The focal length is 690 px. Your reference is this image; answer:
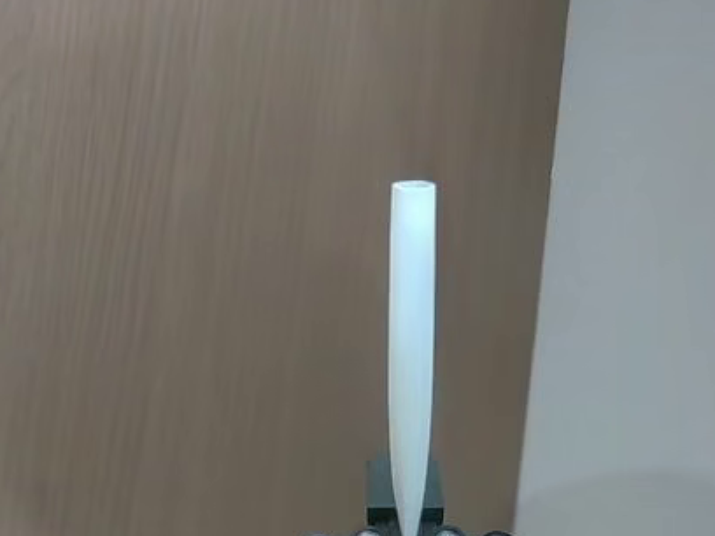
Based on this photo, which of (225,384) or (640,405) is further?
(640,405)

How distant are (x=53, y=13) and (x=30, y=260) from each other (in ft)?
0.38

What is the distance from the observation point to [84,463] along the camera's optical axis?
35.0cm

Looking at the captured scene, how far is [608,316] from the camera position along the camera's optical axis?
698 millimetres

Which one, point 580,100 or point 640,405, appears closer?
point 640,405

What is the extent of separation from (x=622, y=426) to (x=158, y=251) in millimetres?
489

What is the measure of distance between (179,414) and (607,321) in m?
0.47

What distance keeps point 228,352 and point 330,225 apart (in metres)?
0.12

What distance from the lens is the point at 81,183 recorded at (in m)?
0.35

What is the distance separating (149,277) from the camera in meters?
0.38

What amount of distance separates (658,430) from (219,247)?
17.78 inches

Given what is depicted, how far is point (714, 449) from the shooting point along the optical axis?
580 millimetres

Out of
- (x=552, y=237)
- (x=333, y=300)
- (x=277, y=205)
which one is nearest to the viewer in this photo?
(x=277, y=205)

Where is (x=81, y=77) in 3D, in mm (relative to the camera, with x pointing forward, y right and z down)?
(347, -134, -92)

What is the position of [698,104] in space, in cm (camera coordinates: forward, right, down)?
(66.0, 32.4, -15.5)

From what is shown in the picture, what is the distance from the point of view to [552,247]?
773 millimetres

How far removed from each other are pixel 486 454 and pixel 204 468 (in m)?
0.38

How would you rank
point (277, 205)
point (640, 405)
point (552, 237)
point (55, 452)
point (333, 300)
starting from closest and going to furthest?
point (55, 452), point (277, 205), point (333, 300), point (640, 405), point (552, 237)

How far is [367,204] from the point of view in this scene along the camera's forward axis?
529 mm

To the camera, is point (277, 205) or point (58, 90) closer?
point (58, 90)

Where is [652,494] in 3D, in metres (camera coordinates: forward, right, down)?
(0.618, 0.275, 0.211)

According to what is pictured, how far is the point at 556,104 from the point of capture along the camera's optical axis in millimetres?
791

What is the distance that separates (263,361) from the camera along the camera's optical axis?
449mm
